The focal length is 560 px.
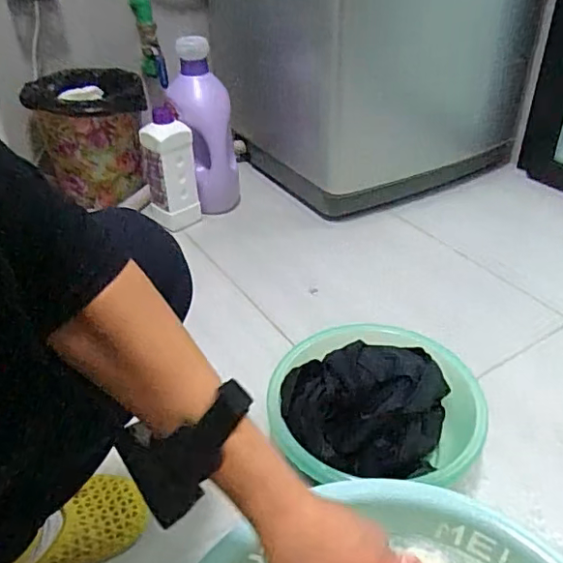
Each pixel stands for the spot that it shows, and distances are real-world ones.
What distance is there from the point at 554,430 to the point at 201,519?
46.2 cm

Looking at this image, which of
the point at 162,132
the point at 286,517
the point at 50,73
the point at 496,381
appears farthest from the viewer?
the point at 50,73

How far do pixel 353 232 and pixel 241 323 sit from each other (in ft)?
1.013

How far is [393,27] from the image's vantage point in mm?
1336

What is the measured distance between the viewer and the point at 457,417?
2.301 ft

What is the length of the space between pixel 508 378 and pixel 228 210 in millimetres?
660

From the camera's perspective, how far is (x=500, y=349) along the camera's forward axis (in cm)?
84.6

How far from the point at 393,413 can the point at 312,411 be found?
89 millimetres

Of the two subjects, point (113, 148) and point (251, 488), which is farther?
point (113, 148)

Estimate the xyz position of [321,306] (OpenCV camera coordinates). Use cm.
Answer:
(7.3, 4.4, 100.6)

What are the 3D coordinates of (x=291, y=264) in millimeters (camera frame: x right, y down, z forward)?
(20, -33, 1073)

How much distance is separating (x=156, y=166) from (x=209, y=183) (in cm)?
13.4

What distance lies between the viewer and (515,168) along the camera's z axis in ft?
4.373

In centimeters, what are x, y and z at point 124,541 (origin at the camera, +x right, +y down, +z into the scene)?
(-16.5, 27.2, 58.8)

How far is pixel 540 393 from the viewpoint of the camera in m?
0.775

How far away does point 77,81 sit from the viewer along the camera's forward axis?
1.165 meters

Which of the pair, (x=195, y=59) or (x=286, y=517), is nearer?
(x=286, y=517)

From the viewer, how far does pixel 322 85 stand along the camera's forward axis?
1.461 m

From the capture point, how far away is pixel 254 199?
1.239 meters

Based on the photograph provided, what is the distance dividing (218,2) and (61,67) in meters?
0.392

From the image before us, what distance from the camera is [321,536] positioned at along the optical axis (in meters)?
0.342

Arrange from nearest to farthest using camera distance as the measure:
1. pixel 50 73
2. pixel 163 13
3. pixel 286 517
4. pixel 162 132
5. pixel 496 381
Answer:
pixel 286 517 → pixel 496 381 → pixel 162 132 → pixel 50 73 → pixel 163 13

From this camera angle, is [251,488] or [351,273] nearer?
[251,488]
